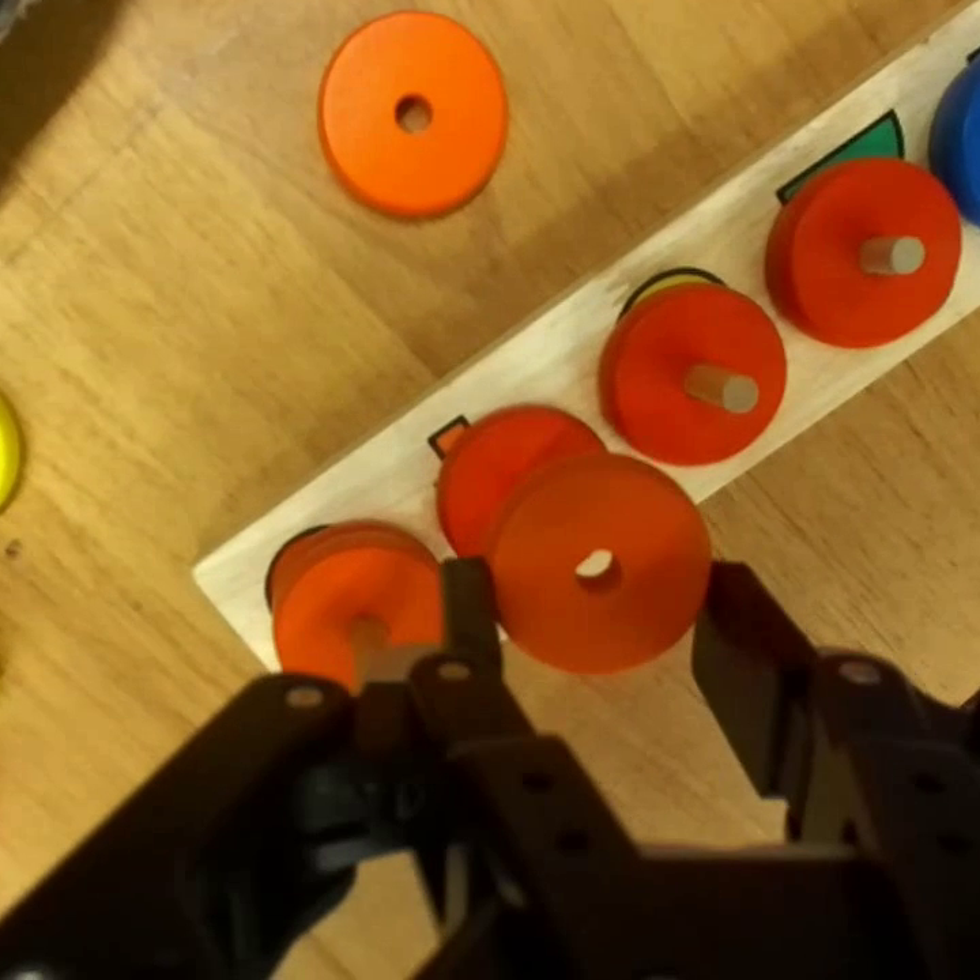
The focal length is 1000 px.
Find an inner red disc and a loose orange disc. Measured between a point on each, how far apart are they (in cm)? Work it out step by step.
Inner red disc: pixel (659, 376), depth: about 19.3 cm
Loose orange disc: pixel (388, 158), depth: about 19.2 cm
Offset across the image: about 6.7 cm
Depth offset = 19.3 - 19.2 = 0.1 cm
Distance = sqrt(offset across the image^2 + depth offset^2) = sqrt(6.7^2 + 0.1^2) = 6.7 cm
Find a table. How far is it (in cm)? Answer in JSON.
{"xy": [157, 272], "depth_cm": 20.3}
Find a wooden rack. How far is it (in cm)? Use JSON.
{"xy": [562, 350], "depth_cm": 20.4}
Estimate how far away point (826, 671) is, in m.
0.127
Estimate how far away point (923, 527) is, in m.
0.235
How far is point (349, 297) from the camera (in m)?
0.208
